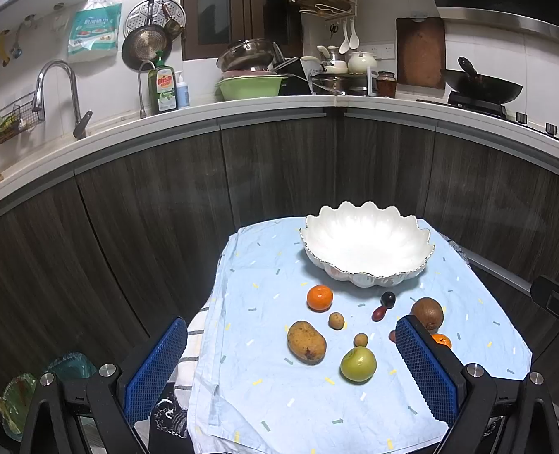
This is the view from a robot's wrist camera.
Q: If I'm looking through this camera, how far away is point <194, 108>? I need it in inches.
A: 21.8
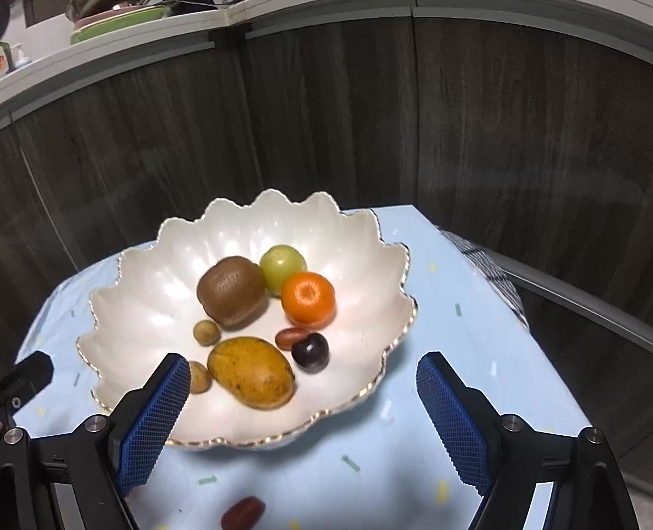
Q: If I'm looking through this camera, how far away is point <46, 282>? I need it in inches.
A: 16.3
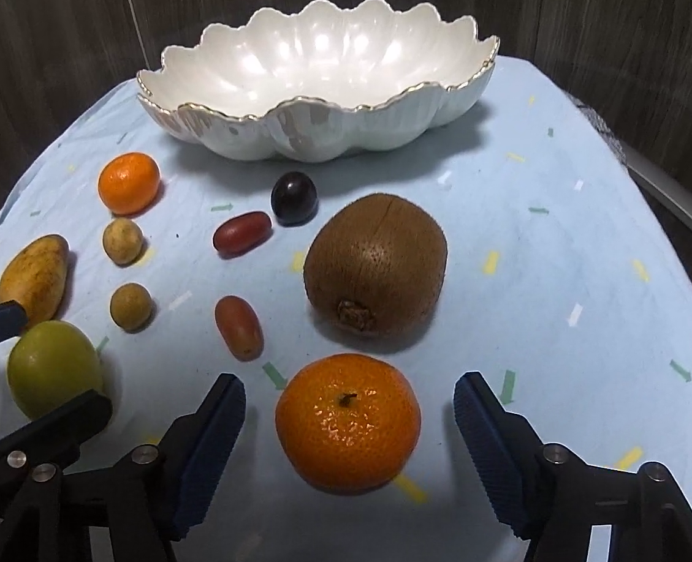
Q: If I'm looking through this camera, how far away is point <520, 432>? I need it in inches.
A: 3.2
